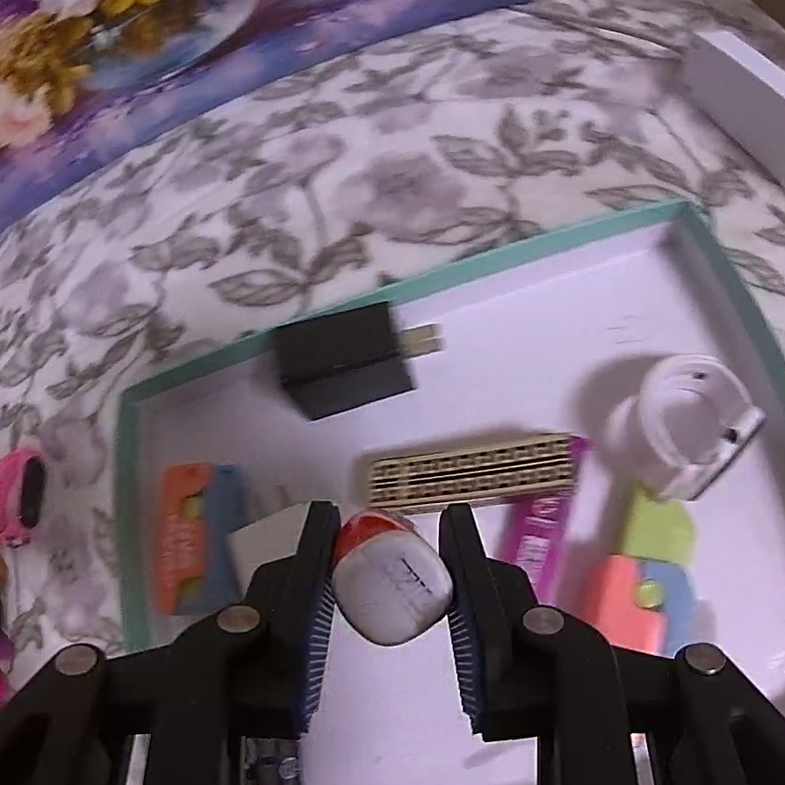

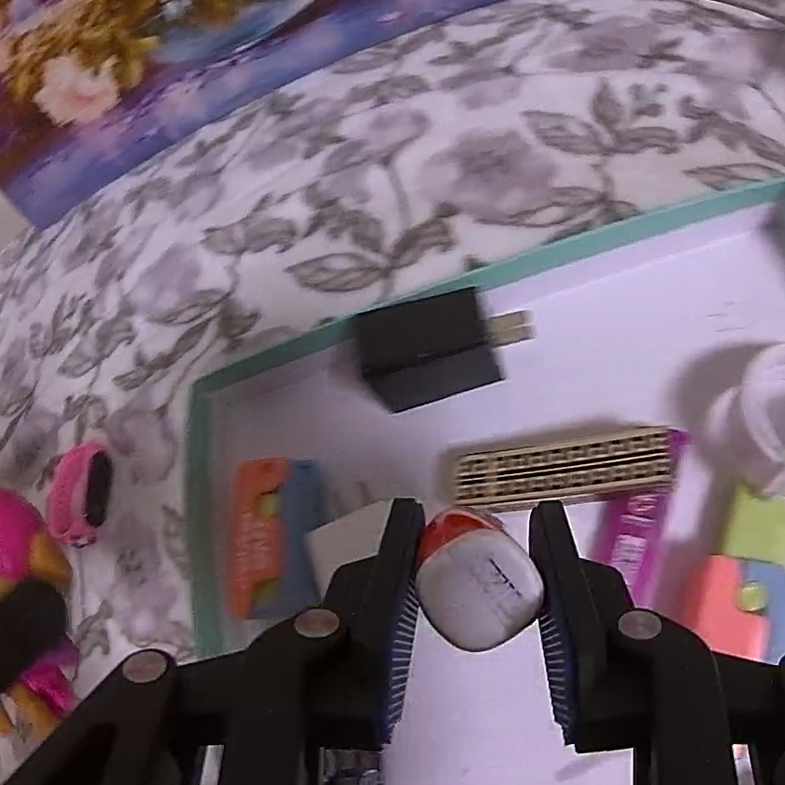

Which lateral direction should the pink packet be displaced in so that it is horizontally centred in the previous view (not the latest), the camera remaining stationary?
left
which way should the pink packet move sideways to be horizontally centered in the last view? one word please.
left
